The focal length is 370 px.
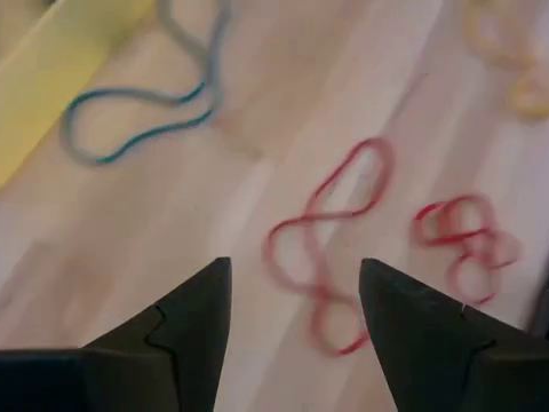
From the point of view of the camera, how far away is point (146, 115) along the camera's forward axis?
19.2 cm

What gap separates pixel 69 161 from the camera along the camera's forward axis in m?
0.180

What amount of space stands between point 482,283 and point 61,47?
25.2 centimetres

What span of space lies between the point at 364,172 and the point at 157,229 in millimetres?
120

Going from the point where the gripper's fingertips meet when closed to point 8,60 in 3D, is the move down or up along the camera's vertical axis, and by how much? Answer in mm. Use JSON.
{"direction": "up", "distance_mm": 68}

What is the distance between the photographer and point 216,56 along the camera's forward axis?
0.205 meters

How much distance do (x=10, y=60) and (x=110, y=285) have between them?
10.6 cm

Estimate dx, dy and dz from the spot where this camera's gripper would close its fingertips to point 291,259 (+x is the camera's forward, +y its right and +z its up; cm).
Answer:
(9.2, 0.2, -0.9)

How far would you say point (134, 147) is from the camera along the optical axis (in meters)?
0.189

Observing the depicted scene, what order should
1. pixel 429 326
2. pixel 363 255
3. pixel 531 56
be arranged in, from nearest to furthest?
pixel 429 326 < pixel 363 255 < pixel 531 56

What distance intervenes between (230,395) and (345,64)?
196mm

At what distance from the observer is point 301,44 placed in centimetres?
21.8

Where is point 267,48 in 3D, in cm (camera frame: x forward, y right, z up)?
(21.3, -0.4, 9.0)

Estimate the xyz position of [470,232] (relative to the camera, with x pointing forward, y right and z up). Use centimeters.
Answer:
(22.9, 12.0, -1.6)

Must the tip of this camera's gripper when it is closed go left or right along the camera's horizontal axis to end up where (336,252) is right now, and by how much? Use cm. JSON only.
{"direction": "right", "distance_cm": 2.8}

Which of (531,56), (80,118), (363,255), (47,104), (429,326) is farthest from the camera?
(531,56)

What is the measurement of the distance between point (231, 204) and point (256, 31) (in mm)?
101

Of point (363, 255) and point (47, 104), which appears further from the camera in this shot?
point (363, 255)

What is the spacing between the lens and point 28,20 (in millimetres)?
182

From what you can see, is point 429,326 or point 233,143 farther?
point 233,143

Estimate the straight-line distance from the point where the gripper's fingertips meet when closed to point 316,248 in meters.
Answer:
0.097

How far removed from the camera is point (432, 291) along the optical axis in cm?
8.3

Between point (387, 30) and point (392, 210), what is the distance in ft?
0.370

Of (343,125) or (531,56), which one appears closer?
(343,125)

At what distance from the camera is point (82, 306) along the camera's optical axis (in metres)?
0.175

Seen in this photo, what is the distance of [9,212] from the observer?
0.172m

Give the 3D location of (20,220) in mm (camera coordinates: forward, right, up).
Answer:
(172, -122, -7)
